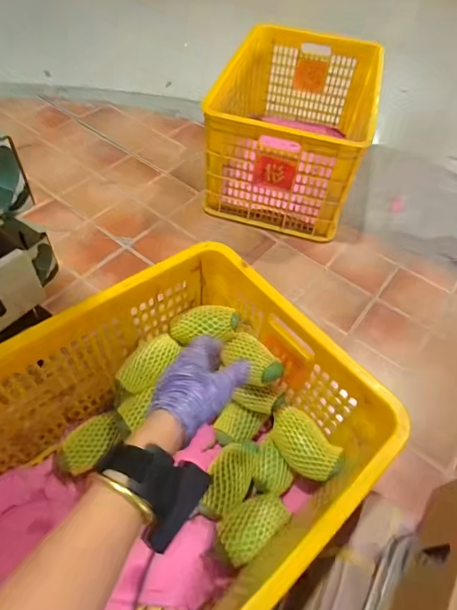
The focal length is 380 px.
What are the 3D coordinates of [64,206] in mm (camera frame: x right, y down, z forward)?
(-474, -284, 1086)

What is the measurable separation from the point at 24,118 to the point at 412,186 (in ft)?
4.587

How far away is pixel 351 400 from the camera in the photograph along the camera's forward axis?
537 millimetres

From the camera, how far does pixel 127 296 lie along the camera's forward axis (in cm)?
57.4

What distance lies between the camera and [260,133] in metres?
0.887

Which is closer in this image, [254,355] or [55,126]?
[254,355]

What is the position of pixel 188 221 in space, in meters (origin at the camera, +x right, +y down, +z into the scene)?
(-0.120, -0.253, 1.135)

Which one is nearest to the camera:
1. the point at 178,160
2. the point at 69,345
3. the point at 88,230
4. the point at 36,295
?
the point at 69,345

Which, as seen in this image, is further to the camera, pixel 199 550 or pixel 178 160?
pixel 178 160

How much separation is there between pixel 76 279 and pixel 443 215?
1.203 meters

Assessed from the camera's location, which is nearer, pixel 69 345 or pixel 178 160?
pixel 69 345

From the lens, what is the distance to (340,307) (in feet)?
3.152

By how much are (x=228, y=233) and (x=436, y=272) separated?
612mm

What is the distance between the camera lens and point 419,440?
2.624ft

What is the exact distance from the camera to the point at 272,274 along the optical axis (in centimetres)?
99.9

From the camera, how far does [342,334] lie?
922mm

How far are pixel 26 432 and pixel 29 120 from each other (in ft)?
3.937

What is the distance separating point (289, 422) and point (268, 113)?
1.253 metres

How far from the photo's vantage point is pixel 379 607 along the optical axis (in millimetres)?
386

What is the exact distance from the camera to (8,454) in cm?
62.8

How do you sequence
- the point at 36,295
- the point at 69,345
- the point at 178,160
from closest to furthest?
the point at 69,345
the point at 36,295
the point at 178,160

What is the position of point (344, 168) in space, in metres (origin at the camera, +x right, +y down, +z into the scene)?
(0.280, -0.327, 0.905)
